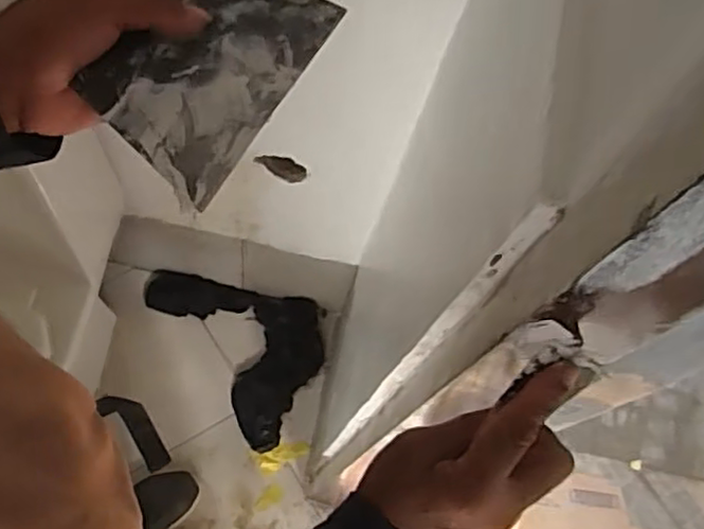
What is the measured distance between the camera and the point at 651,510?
5.252 feet

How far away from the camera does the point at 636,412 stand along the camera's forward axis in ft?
5.708

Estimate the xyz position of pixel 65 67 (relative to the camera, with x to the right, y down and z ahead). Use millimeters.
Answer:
(-147, -101, 353)

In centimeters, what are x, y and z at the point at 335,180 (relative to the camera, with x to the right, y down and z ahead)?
(-3.0, -12.2, 106.8)

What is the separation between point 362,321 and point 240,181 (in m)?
0.399

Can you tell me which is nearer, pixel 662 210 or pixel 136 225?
pixel 662 210

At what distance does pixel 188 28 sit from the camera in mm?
384

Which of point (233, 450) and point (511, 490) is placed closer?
point (511, 490)

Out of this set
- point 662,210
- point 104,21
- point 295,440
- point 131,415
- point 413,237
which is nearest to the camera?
point 662,210

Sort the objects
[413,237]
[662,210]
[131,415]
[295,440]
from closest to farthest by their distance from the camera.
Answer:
1. [662,210]
2. [131,415]
3. [413,237]
4. [295,440]

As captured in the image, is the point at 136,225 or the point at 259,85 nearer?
the point at 259,85

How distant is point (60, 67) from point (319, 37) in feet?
0.476

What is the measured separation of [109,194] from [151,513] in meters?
0.631

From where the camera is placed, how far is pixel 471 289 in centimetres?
45.3

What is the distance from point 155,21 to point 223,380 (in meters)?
1.205

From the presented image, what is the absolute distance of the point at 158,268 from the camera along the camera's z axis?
1.543 meters

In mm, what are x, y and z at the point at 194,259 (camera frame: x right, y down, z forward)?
(-343, -11, 1491)

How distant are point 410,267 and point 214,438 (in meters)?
0.580

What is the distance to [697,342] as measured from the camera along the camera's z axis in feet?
1.174

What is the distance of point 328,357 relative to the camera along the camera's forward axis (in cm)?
156.8

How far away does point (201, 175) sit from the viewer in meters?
0.370

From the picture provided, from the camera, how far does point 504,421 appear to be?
1.212 ft

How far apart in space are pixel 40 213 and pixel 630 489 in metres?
1.366
